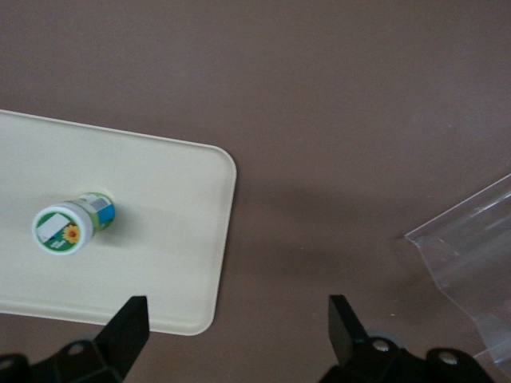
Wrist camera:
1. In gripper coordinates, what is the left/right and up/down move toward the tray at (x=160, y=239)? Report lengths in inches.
left: 4.9, down: 1.7
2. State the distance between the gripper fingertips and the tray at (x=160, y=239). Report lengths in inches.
11.1
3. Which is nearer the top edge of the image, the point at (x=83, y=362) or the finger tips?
the finger tips
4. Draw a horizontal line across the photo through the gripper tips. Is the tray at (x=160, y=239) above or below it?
above
